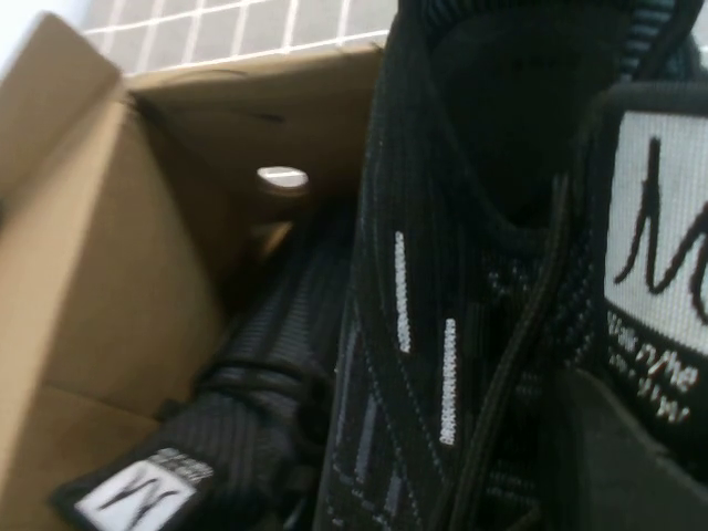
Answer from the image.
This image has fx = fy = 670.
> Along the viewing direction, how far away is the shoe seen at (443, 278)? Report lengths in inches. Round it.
about 5in
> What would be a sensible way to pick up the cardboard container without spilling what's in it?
Support it from underneath and keep it level, since its top is open.
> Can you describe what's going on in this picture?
A black shoe with small silvery-white dashes is held up close to the camera, with a white label on its tongue. Behind it is an open brown cardboard box with a similar dark, laced item inside. A grey surface with a grid of white lines shows at the top.
